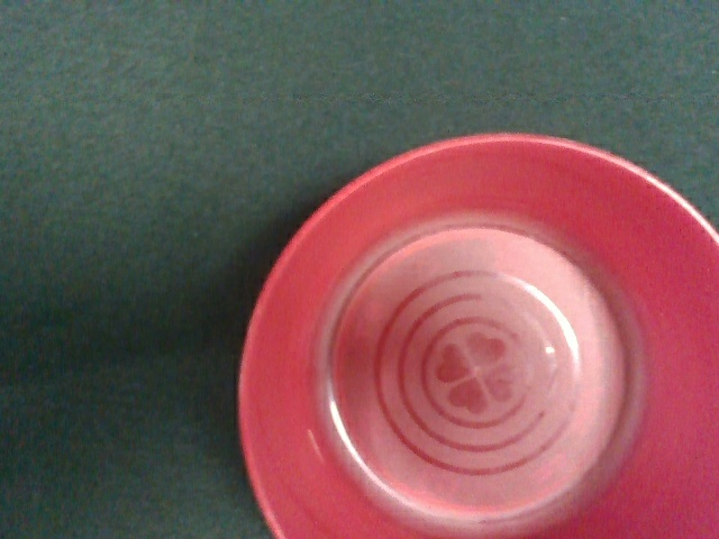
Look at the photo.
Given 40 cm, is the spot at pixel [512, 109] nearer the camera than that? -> yes
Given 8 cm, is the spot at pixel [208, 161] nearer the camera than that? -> no
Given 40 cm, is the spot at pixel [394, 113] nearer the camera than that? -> yes
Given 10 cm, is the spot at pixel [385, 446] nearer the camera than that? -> no
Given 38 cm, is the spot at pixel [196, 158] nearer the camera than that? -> yes
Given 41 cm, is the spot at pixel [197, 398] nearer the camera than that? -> yes
